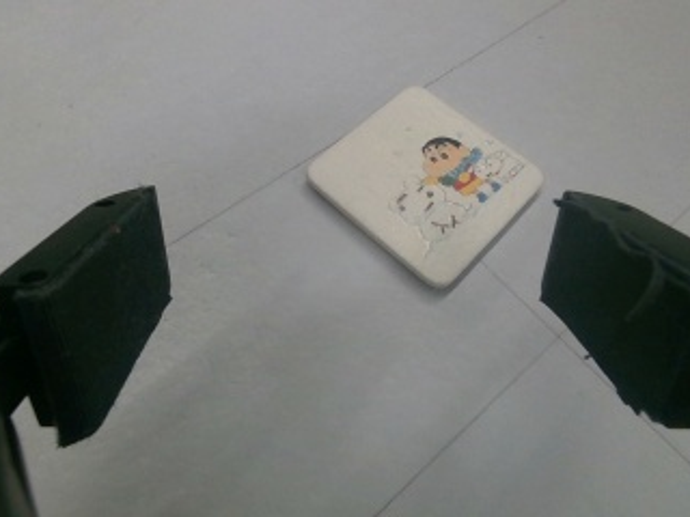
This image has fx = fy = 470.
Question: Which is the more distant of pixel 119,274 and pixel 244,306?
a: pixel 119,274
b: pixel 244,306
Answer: b

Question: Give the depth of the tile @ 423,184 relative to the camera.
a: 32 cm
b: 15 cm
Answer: b

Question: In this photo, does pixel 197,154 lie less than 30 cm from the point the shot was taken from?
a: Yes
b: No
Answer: a

